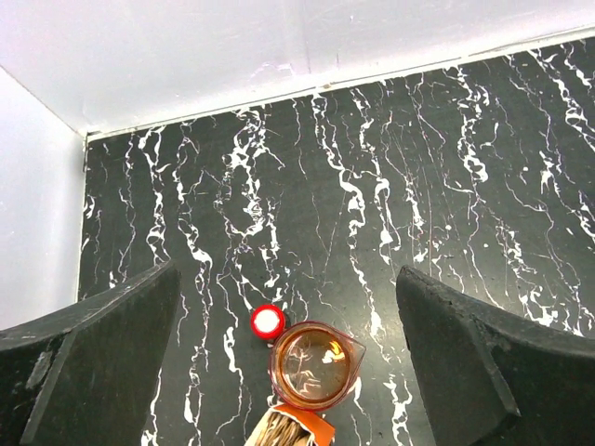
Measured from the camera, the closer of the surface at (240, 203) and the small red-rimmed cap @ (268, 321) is the small red-rimmed cap @ (268, 321).
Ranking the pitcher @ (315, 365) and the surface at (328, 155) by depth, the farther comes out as the surface at (328, 155).
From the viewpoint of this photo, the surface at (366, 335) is 42.9 cm away.
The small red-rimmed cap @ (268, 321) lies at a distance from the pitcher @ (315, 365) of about 9.7 cm.
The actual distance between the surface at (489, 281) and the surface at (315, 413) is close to 25.6 cm.
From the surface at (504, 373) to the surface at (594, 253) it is 48.0 cm.
